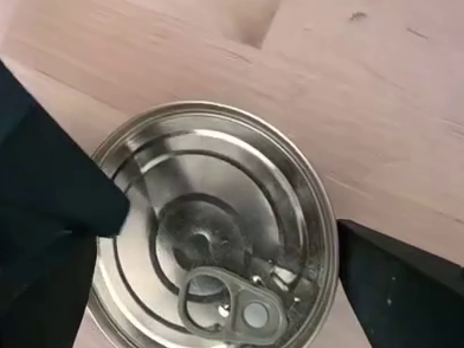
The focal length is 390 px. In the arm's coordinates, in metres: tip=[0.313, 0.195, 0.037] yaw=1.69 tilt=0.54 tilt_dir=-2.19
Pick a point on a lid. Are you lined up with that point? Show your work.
Lid: at (212, 245)
Where the gripper would land: (231, 231)
Error right in the image ≈ -0.006 m
Error up in the image ≈ -0.004 m
Image right, in the arm's axes = (cos(yaw), sin(yaw)) = (cos(1.69), sin(1.69)) = (-0.119, 0.993)
Image up, in the arm's axes = (-sin(yaw), cos(yaw)) = (-0.993, -0.119)
Move = error right * image right + error up * image up = -0.006 * (-0.119, 0.993) + (-0.004) * (-0.993, -0.119) = (0.005, -0.005) m
Target = tip + move = (0.313, 0.195) + (0.005, -0.005) = (0.318, 0.190) m
Distance to move = sqrt(0.005^2 + (-0.005)^2) = 0.007 m
Lined up (within 0.02 m)? 0.007 < 0.02, so yes
